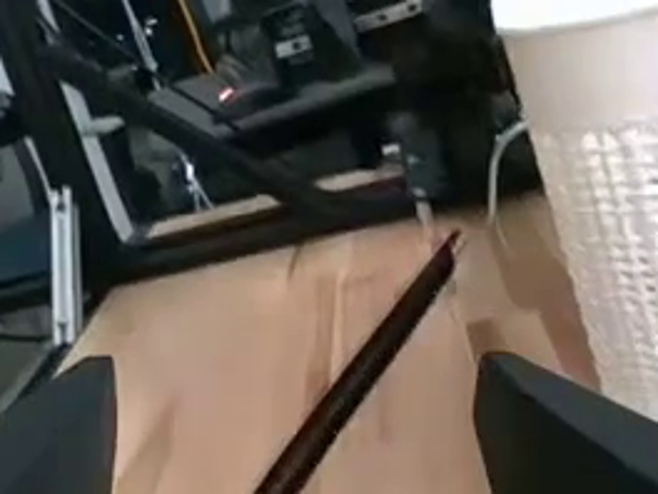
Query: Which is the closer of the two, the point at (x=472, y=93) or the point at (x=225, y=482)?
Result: the point at (x=225, y=482)
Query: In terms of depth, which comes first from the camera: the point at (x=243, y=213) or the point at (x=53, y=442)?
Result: the point at (x=53, y=442)
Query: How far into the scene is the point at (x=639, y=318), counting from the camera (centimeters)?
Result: 20.3 centimetres
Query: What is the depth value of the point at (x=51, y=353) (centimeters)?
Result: 65.7 centimetres
